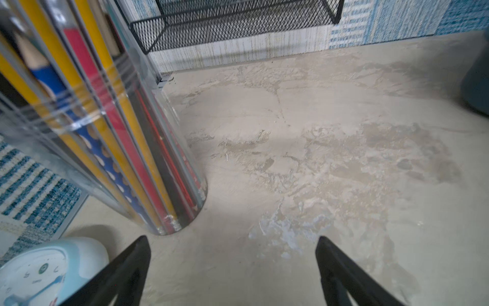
the clock L/R = Left
gripper line to the clock, vertical (wrist cam) = Down: 5.2 centimetres
